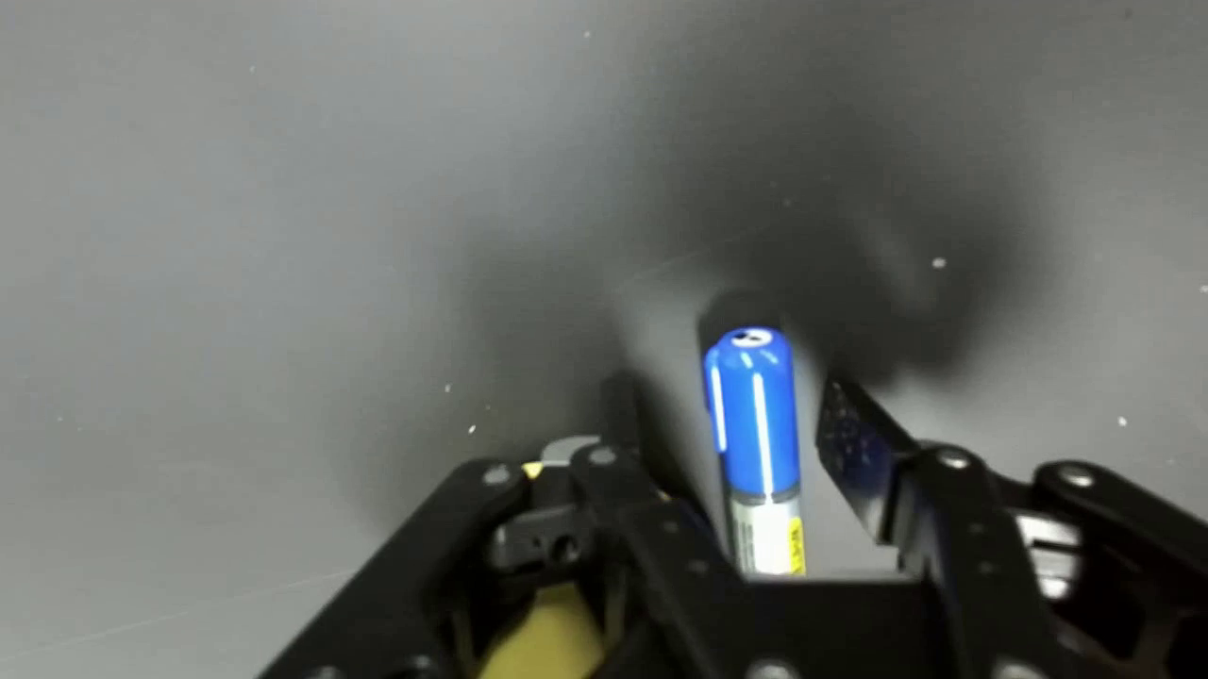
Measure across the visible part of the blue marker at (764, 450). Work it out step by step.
True size ≈ 1.9 cm
Edge pixels: (720, 455), (798, 448)
Apparent size = √((798 - 720)² + (455 - 448)²) = 78 px
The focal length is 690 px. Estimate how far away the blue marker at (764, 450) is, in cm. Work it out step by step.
Depth = focal length · true size / apparent size = 690 · 1.9 / 78 = 16.8 cm
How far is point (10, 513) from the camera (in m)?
0.222
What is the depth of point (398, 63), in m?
0.154
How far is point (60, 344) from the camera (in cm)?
19.4
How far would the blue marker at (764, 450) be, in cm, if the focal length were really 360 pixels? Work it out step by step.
Depth = focal length · true size / apparent size = 360 · 1.9 / 78 = 8.8 cm
